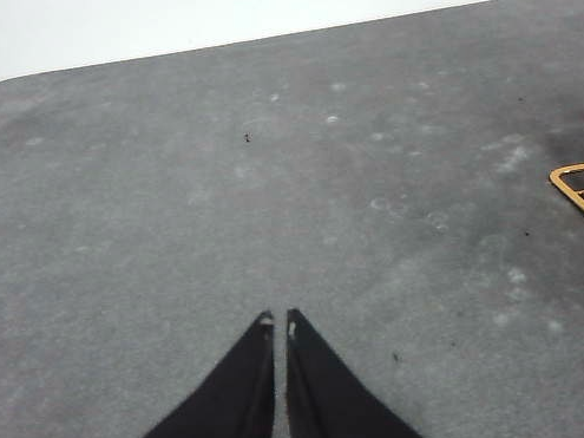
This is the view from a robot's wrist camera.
[request] I'm trying to tell which is farther from the camera, pixel [512, 219] or pixel [417, 131].
[reply] pixel [417, 131]
[request] I'm trying to tell which is farther from the camera, pixel [254, 80] or pixel [348, 130].
[reply] pixel [254, 80]
[request] I'm trying to tell which is farther from the camera, pixel [427, 0] or pixel [366, 76].
[reply] pixel [427, 0]
[request] Camera distance of pixel [161, 207] in centimetres?
[reply] 39.0cm
[request] How long would a straight line from pixel [417, 131] to pixel [161, 207] be in centimetres?
[reply] 21.1cm
